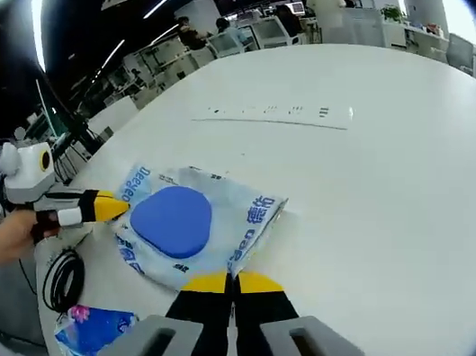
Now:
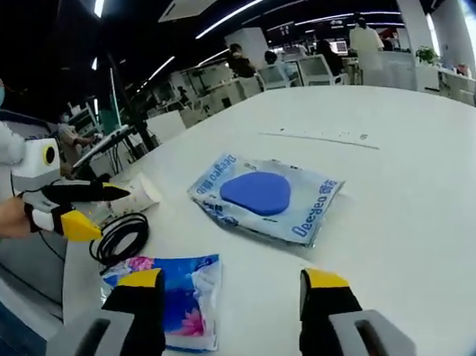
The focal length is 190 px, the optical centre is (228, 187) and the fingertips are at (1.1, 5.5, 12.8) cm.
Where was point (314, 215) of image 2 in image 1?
[234, 260]
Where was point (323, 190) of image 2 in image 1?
[253, 216]
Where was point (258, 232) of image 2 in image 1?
[167, 286]
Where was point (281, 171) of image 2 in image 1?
[200, 184]
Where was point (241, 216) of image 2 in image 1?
[148, 262]
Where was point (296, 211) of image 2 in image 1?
[216, 251]
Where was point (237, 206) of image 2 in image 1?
[145, 244]
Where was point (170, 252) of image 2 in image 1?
[100, 300]
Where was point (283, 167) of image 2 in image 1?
[203, 177]
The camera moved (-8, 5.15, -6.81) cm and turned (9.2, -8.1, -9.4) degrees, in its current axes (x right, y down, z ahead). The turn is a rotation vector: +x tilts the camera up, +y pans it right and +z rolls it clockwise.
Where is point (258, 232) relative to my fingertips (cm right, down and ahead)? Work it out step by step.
Match in image 1: (167, 286)
Lens distortion: too large to triangulate
Estimated depth ≈ 19.2 cm
Right of the camera ≈ 3.1 cm
Down from the camera ≈ 4.7 cm
Offset = (right, down, depth) − fingertips = (3.1, 4.7, 19.2) − (1.1, 5.5, 12.8) = (2.0, -0.8, 6.4) cm
Is that point where the fingertips would close? no
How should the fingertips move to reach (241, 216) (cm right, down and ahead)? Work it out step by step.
Match in image 1: (148, 262)
Lens distortion: too large to triangulate
Estimated depth ≈ 21.3 cm
Right of the camera = (x − centre x) × depth ÷ focal length = (241 − 228) × 21.3 ÷ 190 = 1.5 cm
Down from the camera = (y − centre y) × depth ÷ focal length = (216 − 187) × 21.3 ÷ 190 = 3.3 cm
Offset = (right, down, depth) − fingertips = (1.5, 3.3, 21.3) − (1.1, 5.5, 12.8) = (0.4, -2.2, 8.5) cm
Is that point where the fingertips would close? no
